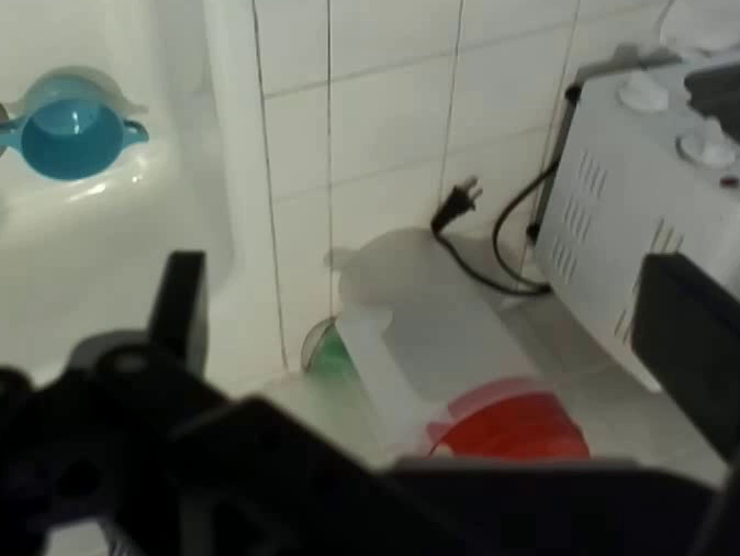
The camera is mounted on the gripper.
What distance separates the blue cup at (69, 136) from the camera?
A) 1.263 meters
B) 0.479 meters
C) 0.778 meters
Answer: C
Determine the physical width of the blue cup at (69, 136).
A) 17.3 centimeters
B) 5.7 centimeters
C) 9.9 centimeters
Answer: C
